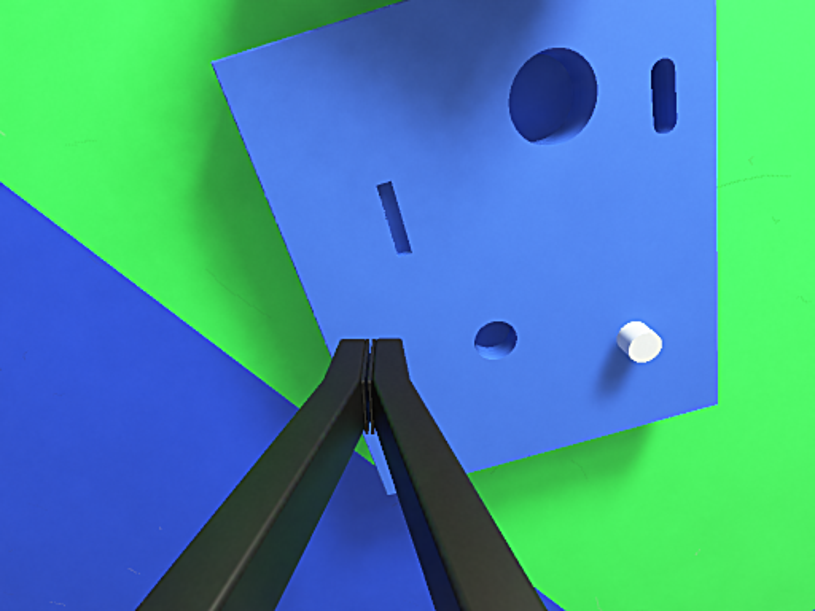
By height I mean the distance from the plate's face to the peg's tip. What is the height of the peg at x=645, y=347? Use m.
0.008
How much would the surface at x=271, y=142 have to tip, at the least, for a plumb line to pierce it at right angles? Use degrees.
0
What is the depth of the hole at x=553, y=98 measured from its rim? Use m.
0.017
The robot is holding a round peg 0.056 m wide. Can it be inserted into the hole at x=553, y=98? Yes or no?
No
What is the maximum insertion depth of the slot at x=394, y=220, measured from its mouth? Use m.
0.003
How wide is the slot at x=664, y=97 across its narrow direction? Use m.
0.007
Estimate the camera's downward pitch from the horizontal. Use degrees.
66
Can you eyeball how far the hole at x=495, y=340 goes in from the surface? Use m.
0.009
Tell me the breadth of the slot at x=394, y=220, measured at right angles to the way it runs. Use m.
0.005
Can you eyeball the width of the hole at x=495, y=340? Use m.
0.015
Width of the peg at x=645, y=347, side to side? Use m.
0.011
